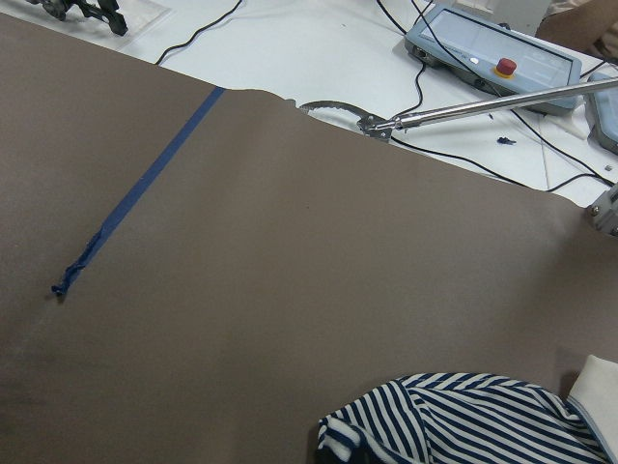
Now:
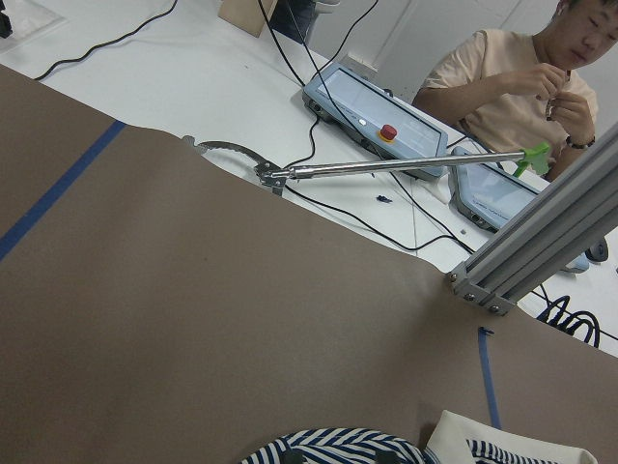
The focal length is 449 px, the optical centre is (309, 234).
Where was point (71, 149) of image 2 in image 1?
[178, 116]
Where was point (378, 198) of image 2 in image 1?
[498, 141]
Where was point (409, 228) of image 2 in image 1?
[539, 169]
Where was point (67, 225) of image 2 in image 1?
[177, 184]
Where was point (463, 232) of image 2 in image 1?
[607, 169]
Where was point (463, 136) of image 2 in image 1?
[601, 62]
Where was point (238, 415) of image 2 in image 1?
[349, 355]
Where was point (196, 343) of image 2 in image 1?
[303, 287]
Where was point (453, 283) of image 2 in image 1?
[595, 218]
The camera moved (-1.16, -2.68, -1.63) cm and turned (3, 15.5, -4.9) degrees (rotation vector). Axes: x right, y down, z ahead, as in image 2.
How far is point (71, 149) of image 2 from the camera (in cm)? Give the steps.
Same point in image 1: (178, 116)
Lens distortion: small
Corrected for the turn = (178, 116) rotated by (-3, -15.5, 4.9) degrees = (46, 111)
Shift in y = 111 - 149 = -38 px
Pixels from centre = 111 - 234 = -123 px
Depth = (focal length * move down - pixels from centre * move ahead) / shift = (449 * (-2.68) - (-123) * (-1.63)) / (-38) = (-1203.32 - 200.49) / (-38) = -1403.81 / (-38) = 36.9 cm
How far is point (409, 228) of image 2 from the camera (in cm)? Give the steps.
Same point in image 1: (539, 169)
Lens distortion: small
Corrected for the turn = (539, 169) rotated by (-3, -15.5, 4.9) degrees = (404, 211)
Shift in y = 211 - 228 = -17 px
Pixels from centre = 211 - 234 = -23 px
Depth = (focal length * move down - pixels from centre * move ahead) / shift = (449 * (-2.68) - (-23) * (-1.63)) / (-17) = (-1203.32 - 37.49) / (-17) = -1240.81 / (-17) = 73.0 cm
